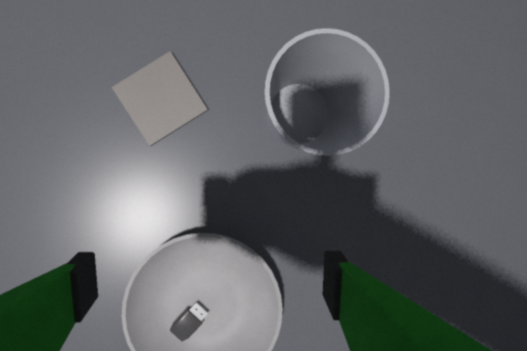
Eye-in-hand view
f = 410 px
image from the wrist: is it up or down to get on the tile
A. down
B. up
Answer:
B
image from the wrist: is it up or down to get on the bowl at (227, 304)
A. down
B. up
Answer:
A
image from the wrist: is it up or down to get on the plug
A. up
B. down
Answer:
B
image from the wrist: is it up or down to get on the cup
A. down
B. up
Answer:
B
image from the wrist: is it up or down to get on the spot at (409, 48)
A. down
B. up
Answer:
B
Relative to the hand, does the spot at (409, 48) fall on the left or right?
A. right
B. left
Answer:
A
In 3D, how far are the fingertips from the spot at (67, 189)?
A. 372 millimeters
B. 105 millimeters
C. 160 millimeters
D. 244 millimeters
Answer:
D
